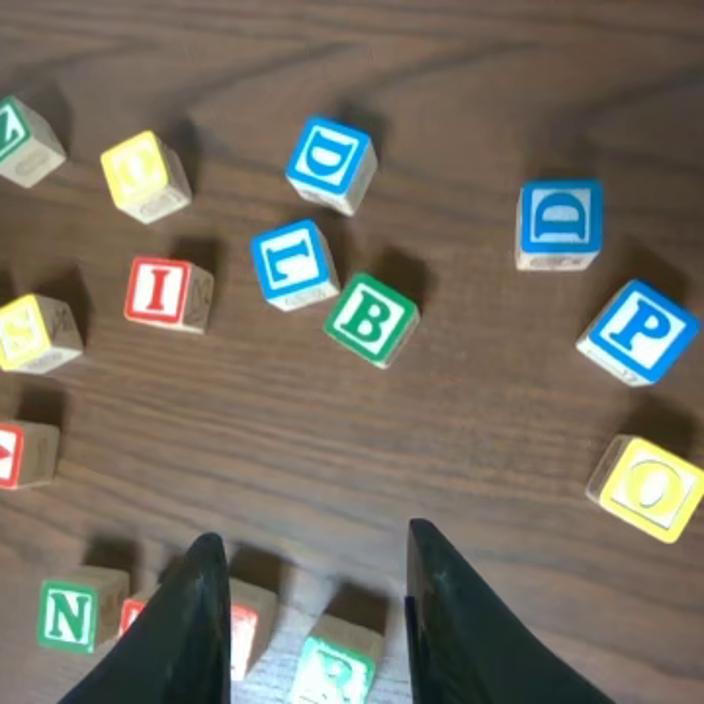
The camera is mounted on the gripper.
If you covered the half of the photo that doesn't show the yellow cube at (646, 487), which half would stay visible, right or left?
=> Right
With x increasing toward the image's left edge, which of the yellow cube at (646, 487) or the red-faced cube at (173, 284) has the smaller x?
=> The yellow cube
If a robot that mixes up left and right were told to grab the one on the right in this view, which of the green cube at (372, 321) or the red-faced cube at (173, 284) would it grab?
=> The red-faced cube
